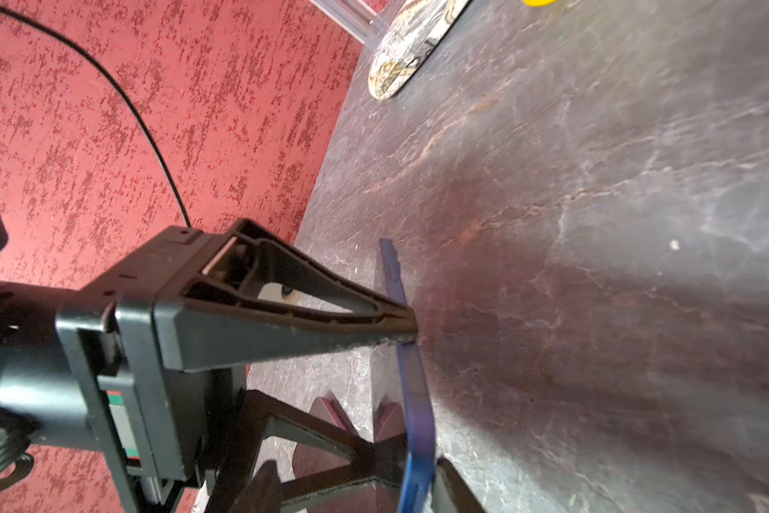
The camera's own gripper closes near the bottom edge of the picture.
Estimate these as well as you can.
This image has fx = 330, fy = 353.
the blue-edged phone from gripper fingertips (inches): 1
